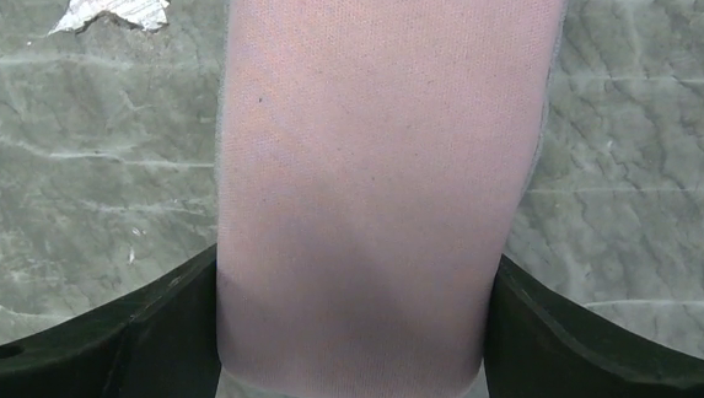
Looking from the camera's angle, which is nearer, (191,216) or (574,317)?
(574,317)

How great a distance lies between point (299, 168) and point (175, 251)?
80 mm

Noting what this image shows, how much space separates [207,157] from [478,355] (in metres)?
0.10

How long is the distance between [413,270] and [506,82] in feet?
0.14

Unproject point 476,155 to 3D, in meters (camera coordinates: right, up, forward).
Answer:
(0.026, 0.009, 0.109)

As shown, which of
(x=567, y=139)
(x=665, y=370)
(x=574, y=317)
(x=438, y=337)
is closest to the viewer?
(x=665, y=370)

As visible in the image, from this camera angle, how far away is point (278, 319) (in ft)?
0.40

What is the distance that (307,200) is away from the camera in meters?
0.11

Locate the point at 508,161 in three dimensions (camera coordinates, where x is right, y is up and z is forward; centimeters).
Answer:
(3.3, 0.8, 11.0)

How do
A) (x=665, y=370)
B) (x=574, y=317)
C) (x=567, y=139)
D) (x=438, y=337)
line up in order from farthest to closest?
1. (x=567, y=139)
2. (x=438, y=337)
3. (x=574, y=317)
4. (x=665, y=370)

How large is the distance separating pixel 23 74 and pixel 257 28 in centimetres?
9.4

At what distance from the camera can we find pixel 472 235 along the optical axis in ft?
0.37

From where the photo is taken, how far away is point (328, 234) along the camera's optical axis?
4.50 inches

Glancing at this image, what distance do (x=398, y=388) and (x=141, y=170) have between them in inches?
3.98

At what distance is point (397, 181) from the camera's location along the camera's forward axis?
0.363ft

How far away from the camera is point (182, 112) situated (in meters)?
0.16

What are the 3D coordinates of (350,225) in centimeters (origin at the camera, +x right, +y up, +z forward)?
(0.0, -0.6, 11.4)

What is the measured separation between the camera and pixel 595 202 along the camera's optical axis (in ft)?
0.54

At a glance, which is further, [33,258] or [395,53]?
[33,258]

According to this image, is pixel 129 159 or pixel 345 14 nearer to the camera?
pixel 345 14

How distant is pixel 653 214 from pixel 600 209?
0.057 feet

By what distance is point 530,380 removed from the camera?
0.314 feet

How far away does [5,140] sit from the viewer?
164mm
